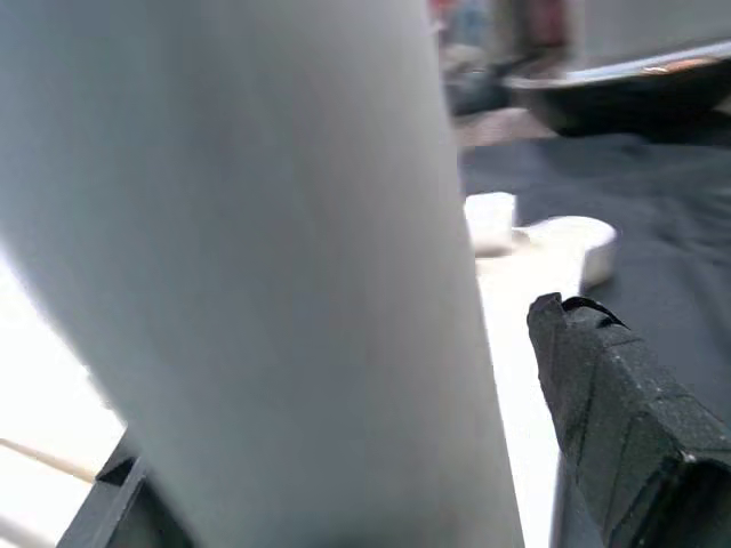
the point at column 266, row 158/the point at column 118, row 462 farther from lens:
the point at column 118, row 462
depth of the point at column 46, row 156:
42 millimeters
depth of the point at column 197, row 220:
44 millimeters
